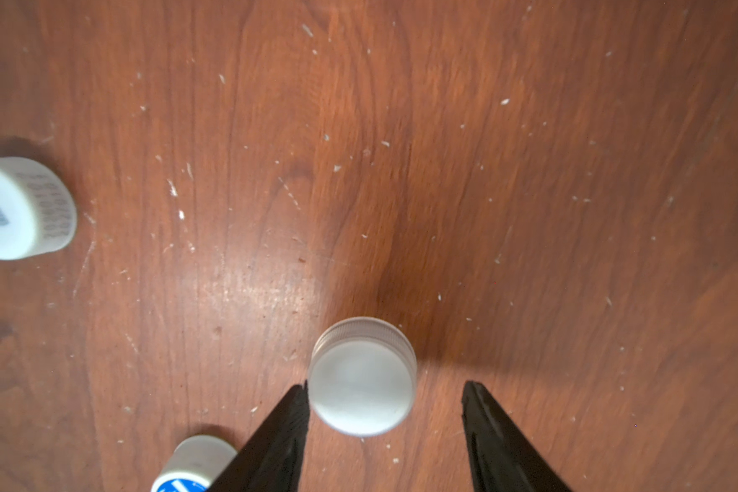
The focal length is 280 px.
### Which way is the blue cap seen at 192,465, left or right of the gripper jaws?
Left.

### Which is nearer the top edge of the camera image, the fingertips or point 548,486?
The fingertips.

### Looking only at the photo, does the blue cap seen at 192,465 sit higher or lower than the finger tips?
Lower.

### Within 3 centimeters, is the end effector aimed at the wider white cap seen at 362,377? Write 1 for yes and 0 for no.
1

